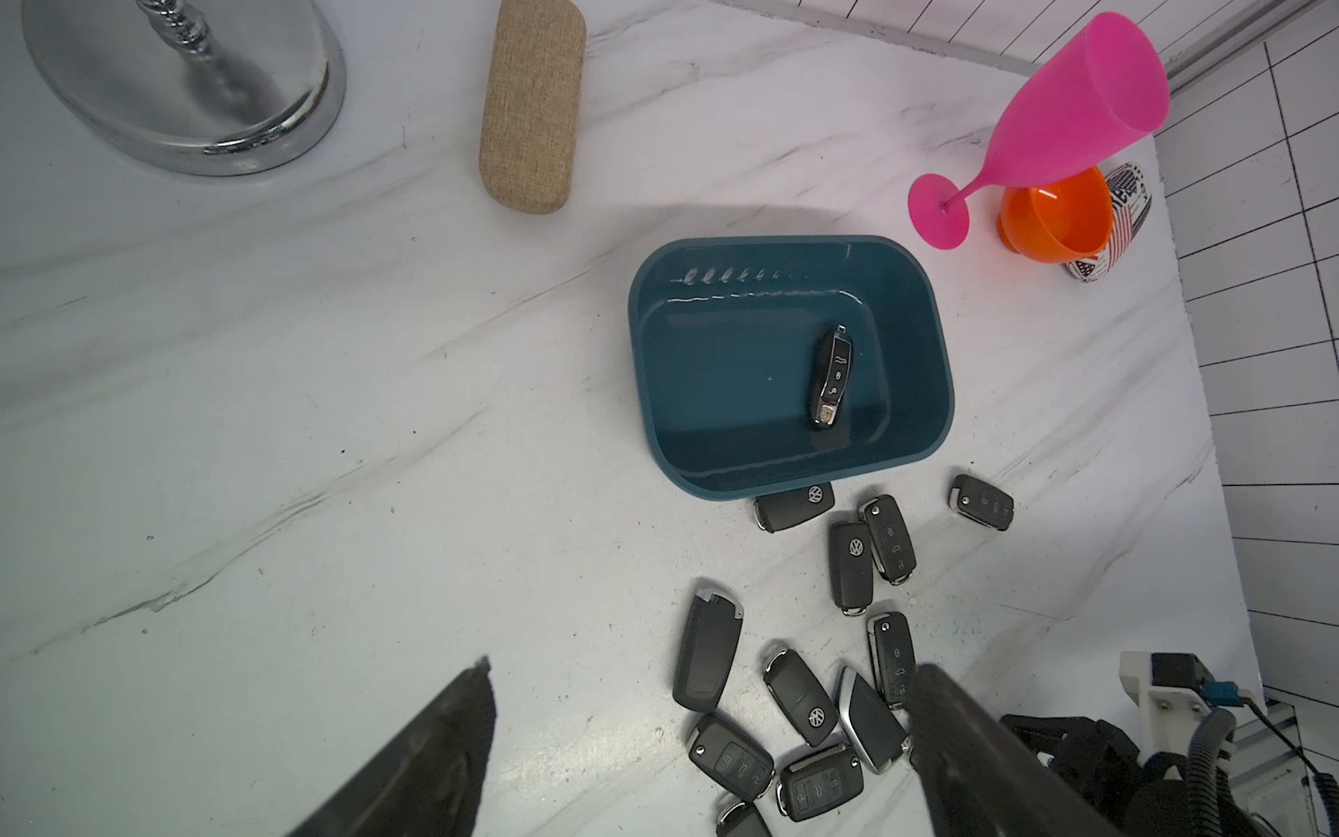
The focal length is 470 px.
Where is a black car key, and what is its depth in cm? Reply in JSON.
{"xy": [792, 684], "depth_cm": 34.8}
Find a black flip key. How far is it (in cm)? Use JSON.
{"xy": [783, 510], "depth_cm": 36.2}
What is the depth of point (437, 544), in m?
0.301
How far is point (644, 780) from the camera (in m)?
0.323
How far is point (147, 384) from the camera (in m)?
0.267
